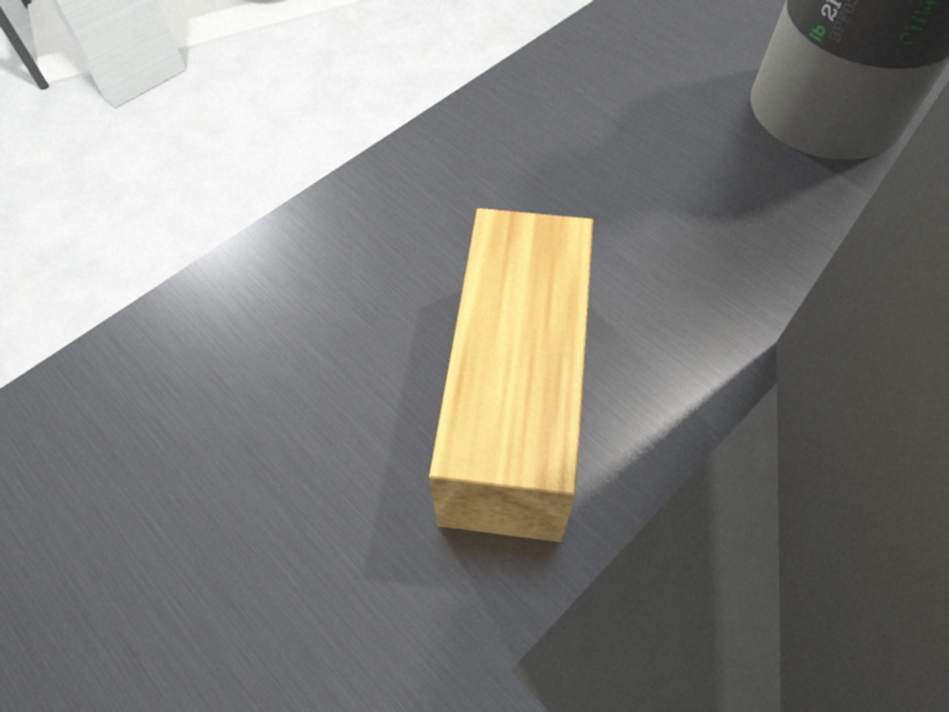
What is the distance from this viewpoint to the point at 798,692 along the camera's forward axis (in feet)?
0.537

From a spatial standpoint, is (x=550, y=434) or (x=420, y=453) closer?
(x=550, y=434)

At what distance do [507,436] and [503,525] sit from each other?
31mm

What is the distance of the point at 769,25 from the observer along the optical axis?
313 millimetres

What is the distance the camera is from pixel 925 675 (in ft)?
0.379

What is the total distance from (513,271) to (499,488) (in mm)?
63

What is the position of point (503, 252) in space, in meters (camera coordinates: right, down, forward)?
(0.008, -0.029, 0.200)

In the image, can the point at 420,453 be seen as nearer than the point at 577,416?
No

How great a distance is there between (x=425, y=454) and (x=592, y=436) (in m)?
0.050

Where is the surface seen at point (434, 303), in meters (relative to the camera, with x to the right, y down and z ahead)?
(-0.013, -0.018, 0.237)

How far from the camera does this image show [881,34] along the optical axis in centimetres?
22.6

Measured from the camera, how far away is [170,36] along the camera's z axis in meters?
1.231

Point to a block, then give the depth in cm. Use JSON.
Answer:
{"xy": [515, 379], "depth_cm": 17.9}

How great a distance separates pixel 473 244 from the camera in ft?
0.661

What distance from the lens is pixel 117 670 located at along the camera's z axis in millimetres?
179

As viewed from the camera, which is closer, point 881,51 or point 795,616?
point 795,616

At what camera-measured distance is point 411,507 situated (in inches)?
7.87

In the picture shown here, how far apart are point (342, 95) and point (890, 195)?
1.218 meters
